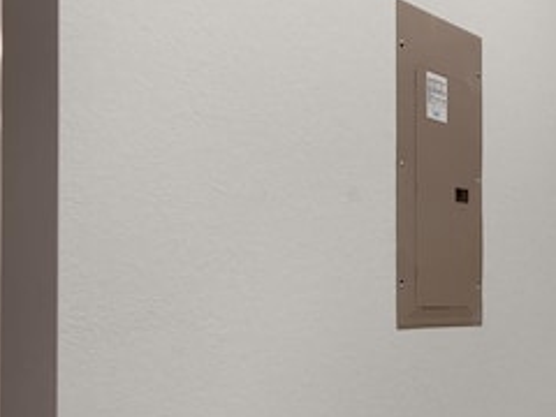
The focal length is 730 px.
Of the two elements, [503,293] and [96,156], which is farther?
[503,293]

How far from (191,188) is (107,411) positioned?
0.46 m

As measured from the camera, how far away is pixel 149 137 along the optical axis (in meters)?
1.52

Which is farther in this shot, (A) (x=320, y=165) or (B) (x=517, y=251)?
(B) (x=517, y=251)

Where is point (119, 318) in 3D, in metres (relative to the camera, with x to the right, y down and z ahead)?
(-0.28, 0.21, 1.45)

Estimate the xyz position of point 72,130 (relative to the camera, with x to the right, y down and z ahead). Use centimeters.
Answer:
(-34, -13, 142)

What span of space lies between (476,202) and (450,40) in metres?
0.48

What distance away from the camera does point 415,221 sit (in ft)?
6.55

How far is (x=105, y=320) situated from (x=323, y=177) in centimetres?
63

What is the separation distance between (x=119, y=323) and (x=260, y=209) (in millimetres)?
400

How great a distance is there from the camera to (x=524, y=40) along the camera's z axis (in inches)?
95.5

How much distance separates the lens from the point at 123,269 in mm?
1460

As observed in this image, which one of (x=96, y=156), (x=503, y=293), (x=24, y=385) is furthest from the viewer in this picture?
(x=503, y=293)

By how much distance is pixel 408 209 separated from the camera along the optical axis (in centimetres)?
199

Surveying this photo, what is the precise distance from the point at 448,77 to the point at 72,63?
1.10 meters

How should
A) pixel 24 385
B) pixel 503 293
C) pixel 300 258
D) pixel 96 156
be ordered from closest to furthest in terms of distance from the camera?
1. pixel 24 385
2. pixel 96 156
3. pixel 300 258
4. pixel 503 293

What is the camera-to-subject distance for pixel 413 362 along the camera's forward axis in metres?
1.96

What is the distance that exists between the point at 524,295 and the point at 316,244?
0.93m

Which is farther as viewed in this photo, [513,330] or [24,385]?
[513,330]

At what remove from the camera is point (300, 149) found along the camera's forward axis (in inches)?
69.2

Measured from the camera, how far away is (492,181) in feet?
7.36

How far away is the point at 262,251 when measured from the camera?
1.66m

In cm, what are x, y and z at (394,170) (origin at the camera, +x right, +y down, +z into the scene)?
(32, -10, 196)
